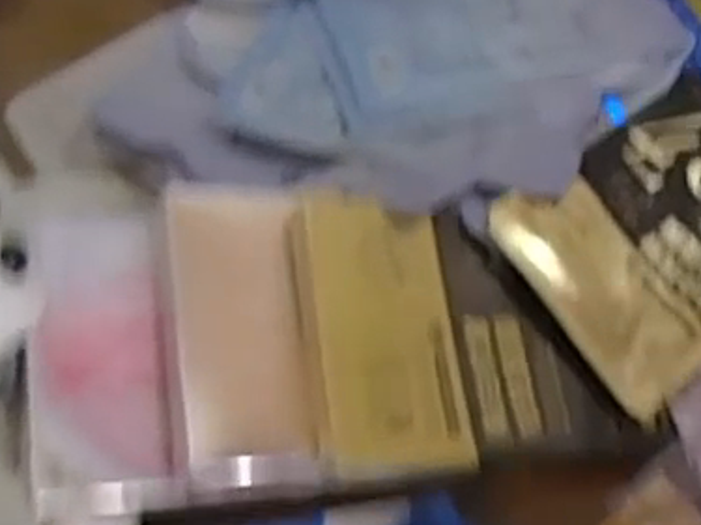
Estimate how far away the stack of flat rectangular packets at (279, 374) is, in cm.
51.7
